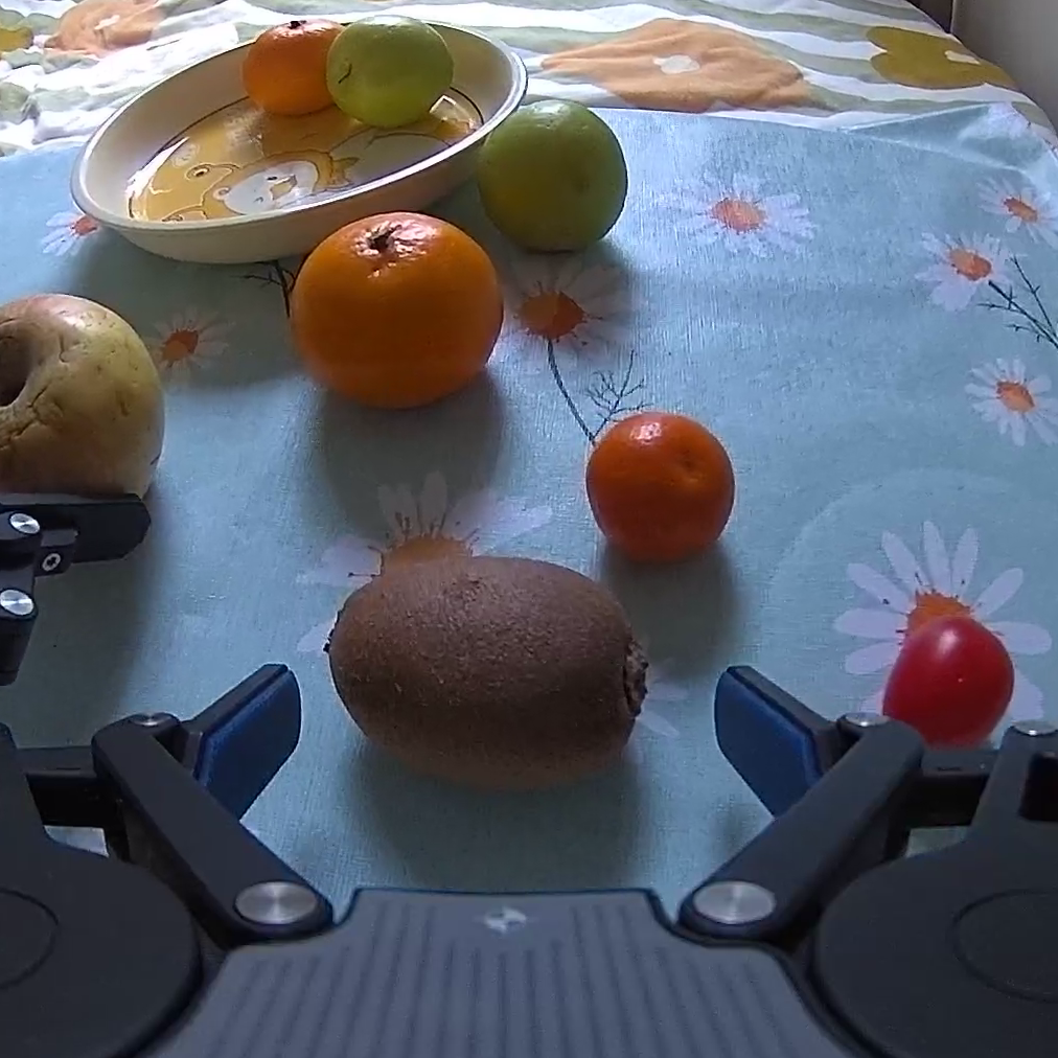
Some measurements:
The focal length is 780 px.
Which direction, right or left, would a robot push the cherry tomato @ <948, 680> to get it to the kiwi?
[a] right
[b] left

b

To reach the cherry tomato @ <948, 680>, does the mandarin need to go left or right, judging by the image?
[a] left
[b] right

b

To land on the kiwi, should the mandarin move up or down on screen?
[a] up
[b] down

b

With an aperture of 70 mm, is the gripper wide enough for the mandarin?
[a] No
[b] Yes

b

